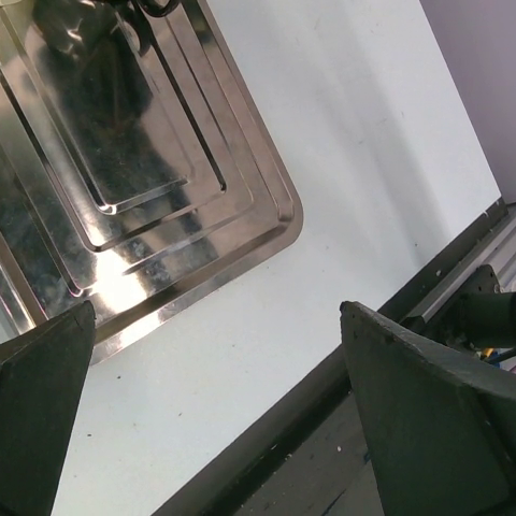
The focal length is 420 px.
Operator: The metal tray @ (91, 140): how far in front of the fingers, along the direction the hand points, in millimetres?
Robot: approx. 181 mm
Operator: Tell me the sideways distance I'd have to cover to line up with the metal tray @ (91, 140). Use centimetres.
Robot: left: 9.1 cm
